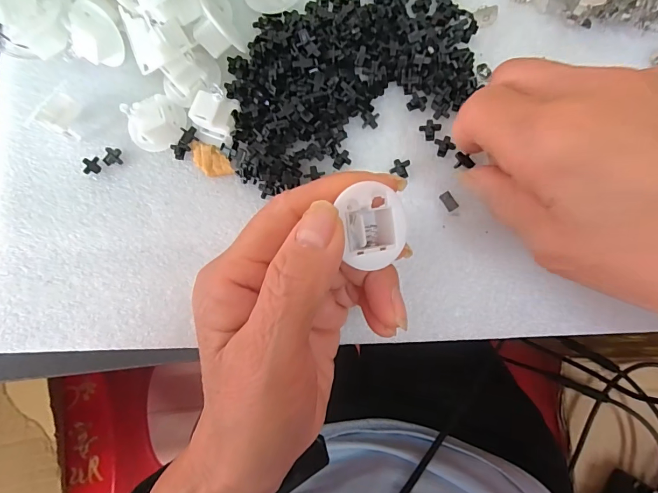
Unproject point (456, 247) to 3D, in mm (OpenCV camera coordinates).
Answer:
(65, 0, 201)

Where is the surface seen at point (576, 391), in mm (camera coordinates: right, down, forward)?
(273, 160, 437)

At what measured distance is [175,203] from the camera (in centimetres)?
21.8

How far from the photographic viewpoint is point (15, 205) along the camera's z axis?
0.734ft

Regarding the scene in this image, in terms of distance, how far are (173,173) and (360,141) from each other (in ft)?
0.34

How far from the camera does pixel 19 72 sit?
233mm

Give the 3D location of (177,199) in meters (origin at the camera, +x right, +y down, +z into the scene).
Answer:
(-0.083, -0.026, 0.218)

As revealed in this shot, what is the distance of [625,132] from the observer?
0.374ft

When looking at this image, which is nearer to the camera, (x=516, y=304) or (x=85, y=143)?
(x=516, y=304)

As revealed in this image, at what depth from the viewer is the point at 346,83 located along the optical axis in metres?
0.21

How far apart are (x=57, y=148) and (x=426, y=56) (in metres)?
0.21

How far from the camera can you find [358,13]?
0.21 metres

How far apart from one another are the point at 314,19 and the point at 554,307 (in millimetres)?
194

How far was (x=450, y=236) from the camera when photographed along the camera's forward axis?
0.20 metres

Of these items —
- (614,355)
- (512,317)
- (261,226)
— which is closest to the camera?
(261,226)

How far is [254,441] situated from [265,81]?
17.3cm

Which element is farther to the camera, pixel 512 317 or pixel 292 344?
pixel 512 317

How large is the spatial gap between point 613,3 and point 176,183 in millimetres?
248

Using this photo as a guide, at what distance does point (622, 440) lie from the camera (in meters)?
0.43

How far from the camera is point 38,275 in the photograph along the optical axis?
0.22 meters

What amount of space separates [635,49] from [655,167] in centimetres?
13.9

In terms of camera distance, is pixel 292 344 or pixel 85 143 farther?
pixel 85 143

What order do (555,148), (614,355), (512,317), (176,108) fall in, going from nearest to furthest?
(555,148)
(512,317)
(176,108)
(614,355)
